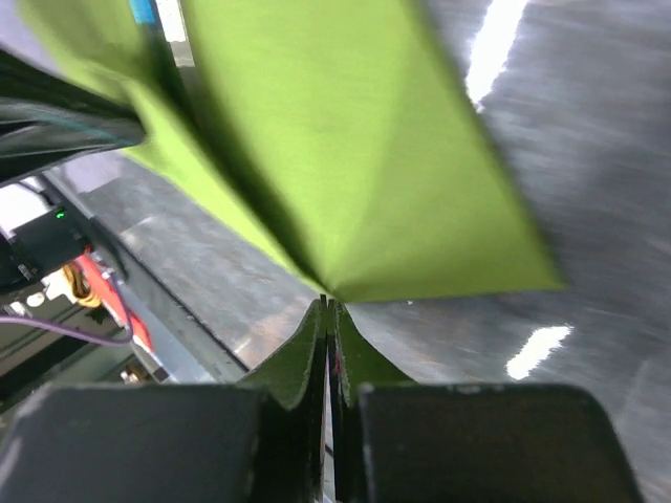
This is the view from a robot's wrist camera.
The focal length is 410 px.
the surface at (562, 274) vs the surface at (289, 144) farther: The surface at (289, 144)
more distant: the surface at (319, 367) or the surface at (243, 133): The surface at (243, 133)
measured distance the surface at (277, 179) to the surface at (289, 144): 17 mm
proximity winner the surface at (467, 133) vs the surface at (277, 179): The surface at (467, 133)
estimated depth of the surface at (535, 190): 79 mm
